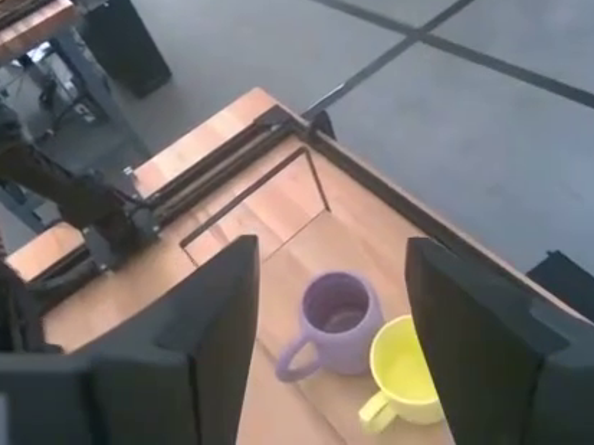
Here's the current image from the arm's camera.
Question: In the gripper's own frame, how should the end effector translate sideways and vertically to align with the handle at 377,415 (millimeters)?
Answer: right by 75, then down by 331

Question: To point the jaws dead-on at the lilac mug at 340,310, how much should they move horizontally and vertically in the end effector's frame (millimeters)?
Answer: right by 43, then down by 268

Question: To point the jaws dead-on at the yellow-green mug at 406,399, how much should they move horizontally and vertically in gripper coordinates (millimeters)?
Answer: right by 105, then down by 317

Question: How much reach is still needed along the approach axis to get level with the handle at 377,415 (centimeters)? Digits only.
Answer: 26.5

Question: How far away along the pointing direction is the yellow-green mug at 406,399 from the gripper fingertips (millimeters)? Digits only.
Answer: 273

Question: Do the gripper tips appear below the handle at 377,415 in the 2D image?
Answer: no

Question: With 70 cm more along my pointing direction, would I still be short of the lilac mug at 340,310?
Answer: no

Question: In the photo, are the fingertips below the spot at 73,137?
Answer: yes

